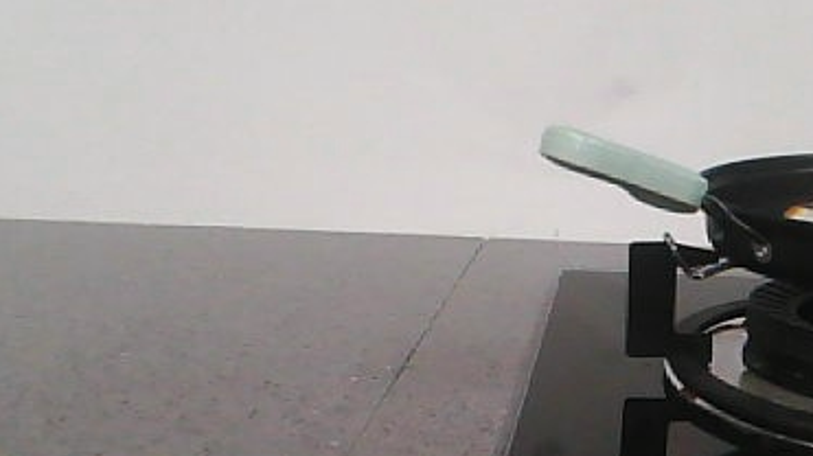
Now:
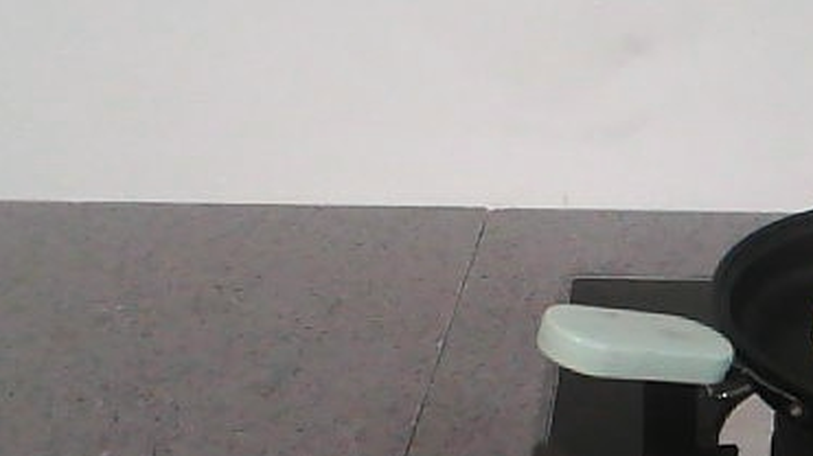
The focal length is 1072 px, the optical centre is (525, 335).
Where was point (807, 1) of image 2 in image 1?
[773, 51]
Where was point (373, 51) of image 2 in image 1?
[389, 87]
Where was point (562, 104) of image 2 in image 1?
hidden
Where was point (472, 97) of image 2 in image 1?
[475, 131]
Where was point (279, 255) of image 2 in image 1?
[290, 257]
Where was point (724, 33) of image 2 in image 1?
[700, 78]
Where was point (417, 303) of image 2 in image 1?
[417, 285]
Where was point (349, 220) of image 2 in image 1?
[355, 241]
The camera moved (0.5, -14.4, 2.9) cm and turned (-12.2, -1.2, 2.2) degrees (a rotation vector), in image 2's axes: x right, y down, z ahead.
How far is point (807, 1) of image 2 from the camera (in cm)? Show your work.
In image 1: (773, 51)
Lens distortion: small
With the camera's turn undone = (773, 51) rotated by (12.2, 1.2, -2.2) degrees = (803, -225)
Parallax in y = -225 - 1 = -226 px
Pixels from centre = -225 - 335 = -560 px
Depth = (focal length * move down - pixels from centre * move ahead) / parallax = (1072 * (-14.4) - (-560) * 2.9) / (-226) = (-15436.8 - (-1624)) / (-226) = -13812.8 / (-226) = 61.1 cm
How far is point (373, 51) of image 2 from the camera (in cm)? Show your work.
In image 1: (389, 87)
Lens distortion: small
With the camera's turn undone = (389, 87) rotated by (12.2, 1.2, -2.2) degrees = (388, -163)
Parallax in y = -163 - 51 = -214 px
Pixels from centre = -163 - 335 = -498 px
Depth = (focal length * move down - pixels from centre * move ahead) / parallax = (1072 * (-14.4) - (-498) * 2.9) / (-214) = (-15436.8 - (-1444.2)) / (-214) = -13992.6 / (-214) = 65.4 cm
